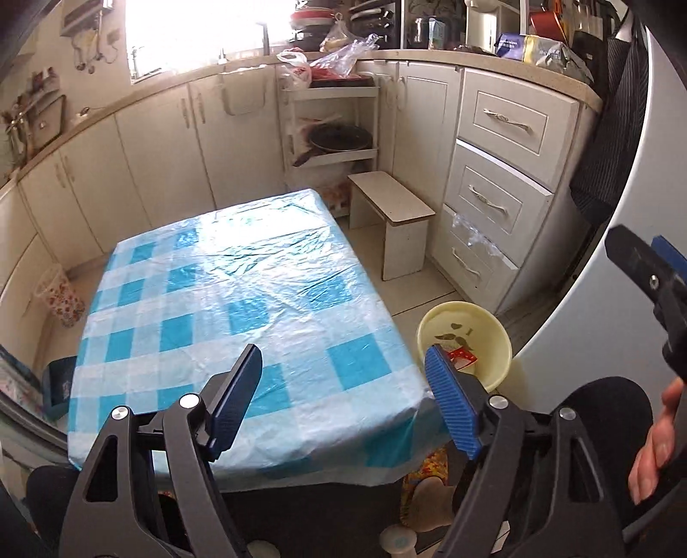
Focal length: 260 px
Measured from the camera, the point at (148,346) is 28.8 cm away.
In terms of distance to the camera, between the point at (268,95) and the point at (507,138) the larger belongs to the point at (268,95).
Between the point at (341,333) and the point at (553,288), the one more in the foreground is the point at (341,333).
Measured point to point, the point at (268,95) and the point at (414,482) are 138.8 cm apart.
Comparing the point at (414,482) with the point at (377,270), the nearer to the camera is the point at (414,482).
